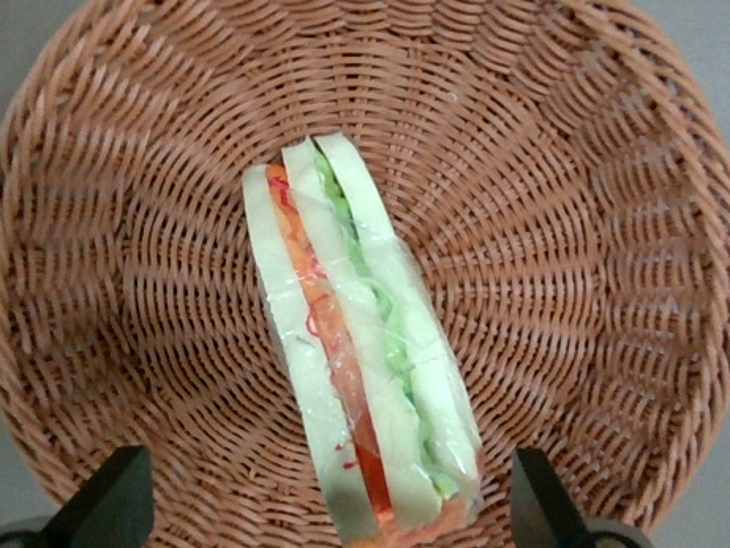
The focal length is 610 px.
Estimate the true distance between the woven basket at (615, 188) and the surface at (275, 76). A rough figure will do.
Best guess: 149 millimetres.

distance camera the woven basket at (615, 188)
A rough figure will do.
Its depth is about 248 millimetres.

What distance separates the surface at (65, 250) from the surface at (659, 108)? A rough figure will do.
Looks like 238 millimetres.

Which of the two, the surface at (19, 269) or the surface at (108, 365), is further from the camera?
The surface at (108, 365), by depth.

